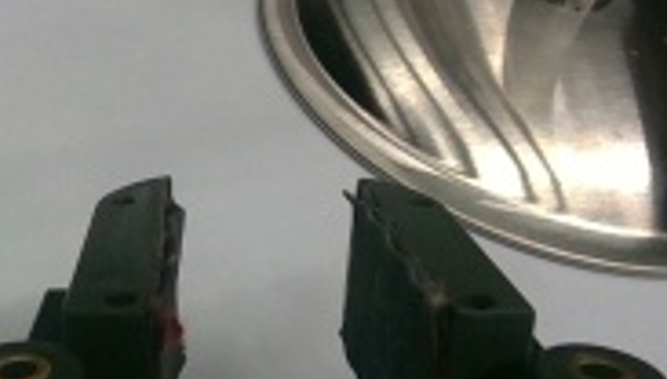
How far does pixel (366, 52) lie from the point of view of this shot in mm? Digits only. -> 197
Guess how far pixel (508, 249) is from the lens. Use mm. Digits only. -> 169
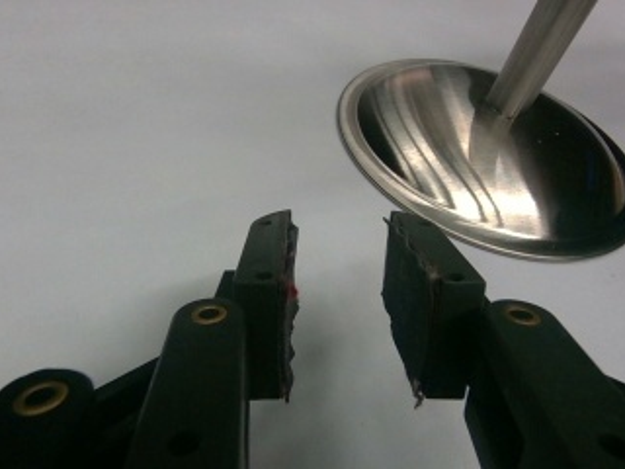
How far does pixel (442, 342) lie from the point of view of this shot in mm? Digits only. -> 75
Guess how far pixel (311, 350) is from the lens. Use mm. Digits only. -> 124
